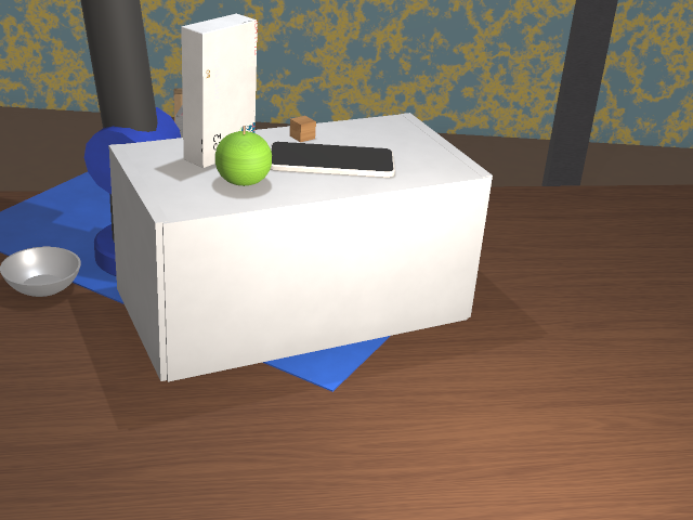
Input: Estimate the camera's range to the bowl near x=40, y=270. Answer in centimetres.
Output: About 136 centimeters.
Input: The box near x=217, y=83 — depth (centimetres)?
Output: Its depth is about 116 centimeters.
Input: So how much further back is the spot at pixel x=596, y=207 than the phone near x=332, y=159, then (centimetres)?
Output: By about 46 centimeters.
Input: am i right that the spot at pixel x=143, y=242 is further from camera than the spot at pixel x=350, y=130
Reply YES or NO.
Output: NO
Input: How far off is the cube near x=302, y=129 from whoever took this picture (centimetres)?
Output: It's about 128 centimeters away.
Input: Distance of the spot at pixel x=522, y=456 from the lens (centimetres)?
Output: The depth is 110 centimeters.
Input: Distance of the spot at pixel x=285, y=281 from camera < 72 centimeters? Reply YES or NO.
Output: NO
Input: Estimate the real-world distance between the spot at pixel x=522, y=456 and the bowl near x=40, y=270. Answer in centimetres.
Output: 71 centimeters
